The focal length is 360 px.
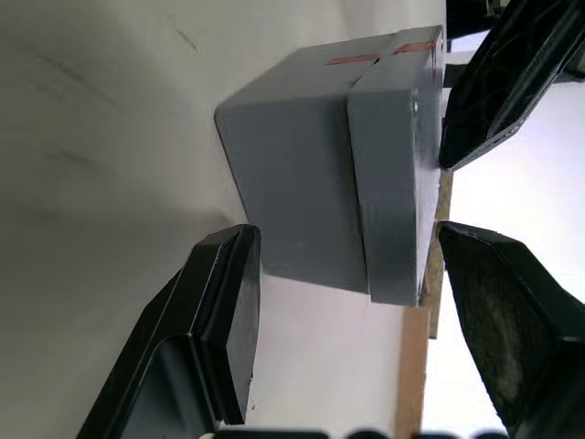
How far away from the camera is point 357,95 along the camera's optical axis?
0.260ft

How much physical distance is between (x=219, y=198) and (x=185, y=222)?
0.058 ft

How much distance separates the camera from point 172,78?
0.08 metres

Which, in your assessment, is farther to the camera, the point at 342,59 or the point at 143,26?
the point at 342,59

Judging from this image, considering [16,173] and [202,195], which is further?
[202,195]

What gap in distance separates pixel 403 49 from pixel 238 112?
2.03 inches

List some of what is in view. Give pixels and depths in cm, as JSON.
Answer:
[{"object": "box", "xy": [302, 210], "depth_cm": 10.6}]

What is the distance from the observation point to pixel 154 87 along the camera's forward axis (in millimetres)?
79

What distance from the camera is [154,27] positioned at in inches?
3.05

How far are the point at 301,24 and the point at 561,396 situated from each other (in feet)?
0.46

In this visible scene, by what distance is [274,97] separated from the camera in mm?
92

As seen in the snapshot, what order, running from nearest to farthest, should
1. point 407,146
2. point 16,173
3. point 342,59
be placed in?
point 16,173
point 407,146
point 342,59

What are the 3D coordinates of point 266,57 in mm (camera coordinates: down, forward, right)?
(-54, 120, -10)

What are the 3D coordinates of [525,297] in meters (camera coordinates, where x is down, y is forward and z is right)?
(0.014, 0.062, 0.040)

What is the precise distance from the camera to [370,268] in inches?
4.11

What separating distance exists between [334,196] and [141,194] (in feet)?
0.16

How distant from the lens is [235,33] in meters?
0.10

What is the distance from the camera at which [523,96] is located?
120 mm
